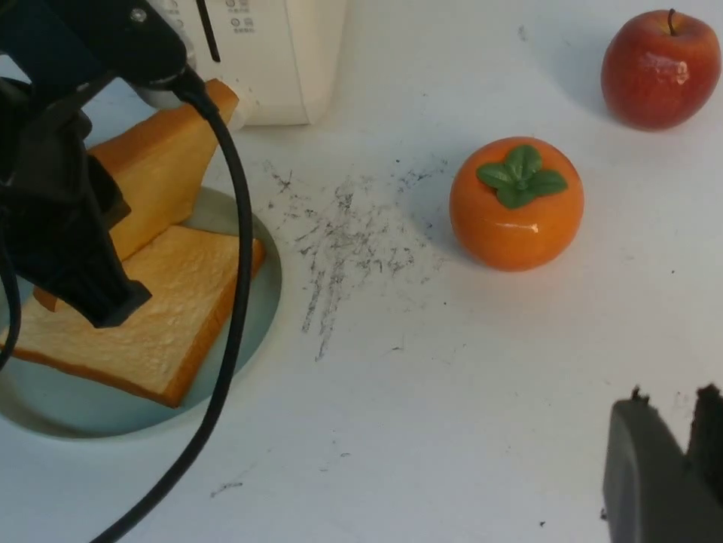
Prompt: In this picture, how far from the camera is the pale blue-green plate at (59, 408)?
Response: Its depth is about 404 mm.

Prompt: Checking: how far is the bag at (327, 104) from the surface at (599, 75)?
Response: No bag in view, so I can't say.

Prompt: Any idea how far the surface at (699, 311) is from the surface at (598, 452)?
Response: Somewhere around 122 mm.

